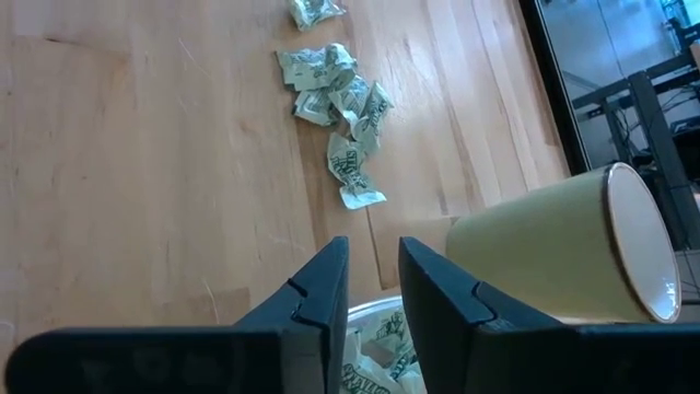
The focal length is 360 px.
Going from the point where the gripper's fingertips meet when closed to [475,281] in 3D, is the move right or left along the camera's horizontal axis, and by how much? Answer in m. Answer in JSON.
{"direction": "right", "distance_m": 0.017}

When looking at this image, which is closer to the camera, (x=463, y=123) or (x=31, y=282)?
(x=31, y=282)

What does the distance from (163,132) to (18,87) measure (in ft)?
0.182

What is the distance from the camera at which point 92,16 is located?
6.65 inches

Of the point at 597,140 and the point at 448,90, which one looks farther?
the point at 597,140

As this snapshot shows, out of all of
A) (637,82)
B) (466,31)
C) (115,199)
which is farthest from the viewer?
(637,82)

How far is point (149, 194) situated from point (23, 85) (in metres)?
0.065

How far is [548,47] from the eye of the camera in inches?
18.87

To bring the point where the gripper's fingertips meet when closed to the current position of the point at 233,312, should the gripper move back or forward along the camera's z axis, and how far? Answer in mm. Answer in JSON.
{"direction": "forward", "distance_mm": 65}

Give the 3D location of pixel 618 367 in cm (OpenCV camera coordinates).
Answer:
(2.8, 1.8, 3.6)

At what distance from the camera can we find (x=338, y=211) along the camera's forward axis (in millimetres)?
226

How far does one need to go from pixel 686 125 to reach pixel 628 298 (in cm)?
295.2

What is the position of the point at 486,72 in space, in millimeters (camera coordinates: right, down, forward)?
(152, -135, 391)

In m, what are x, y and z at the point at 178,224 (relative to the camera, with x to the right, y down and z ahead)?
(-0.081, 0.014, 0.169)

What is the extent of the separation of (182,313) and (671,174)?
2.785 meters

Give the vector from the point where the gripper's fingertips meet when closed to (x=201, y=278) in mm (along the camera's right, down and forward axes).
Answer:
(-80, 21, 60)

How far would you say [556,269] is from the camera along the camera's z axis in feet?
0.695

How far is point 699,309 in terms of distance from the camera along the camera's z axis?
237.4cm

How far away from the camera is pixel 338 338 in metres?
0.079

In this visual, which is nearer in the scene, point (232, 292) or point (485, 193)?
point (232, 292)

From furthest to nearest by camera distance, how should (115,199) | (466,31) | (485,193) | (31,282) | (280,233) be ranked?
1. (466,31)
2. (485,193)
3. (280,233)
4. (115,199)
5. (31,282)

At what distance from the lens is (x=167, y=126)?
0.582 ft

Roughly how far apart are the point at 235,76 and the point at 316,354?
0.192m

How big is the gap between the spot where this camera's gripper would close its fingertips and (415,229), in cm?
15.9

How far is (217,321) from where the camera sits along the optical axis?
6.63 inches

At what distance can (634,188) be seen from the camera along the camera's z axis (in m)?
0.219

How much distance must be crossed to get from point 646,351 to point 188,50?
0.716 feet
